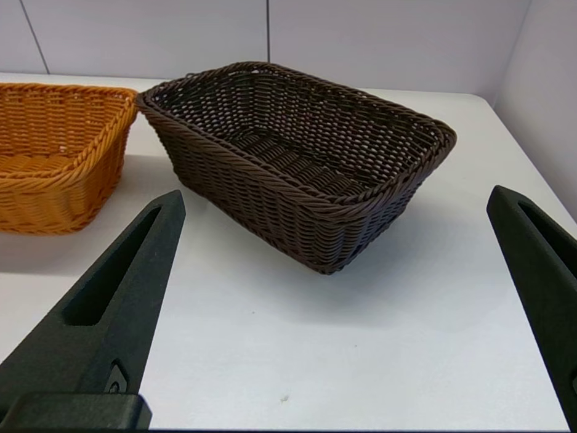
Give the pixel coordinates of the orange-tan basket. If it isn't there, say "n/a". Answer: (x=8, y=156)
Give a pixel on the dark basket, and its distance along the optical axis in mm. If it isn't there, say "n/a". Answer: (x=298, y=160), 501mm
